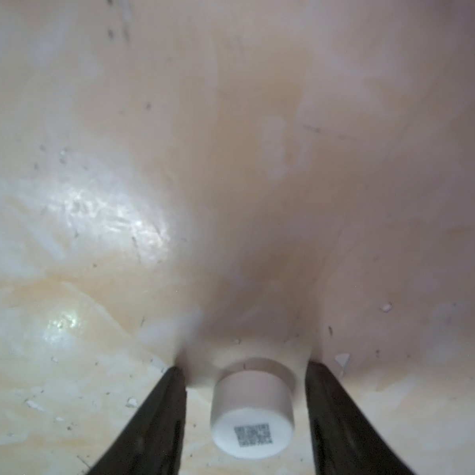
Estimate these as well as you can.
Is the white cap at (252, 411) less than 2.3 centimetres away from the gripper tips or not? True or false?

true

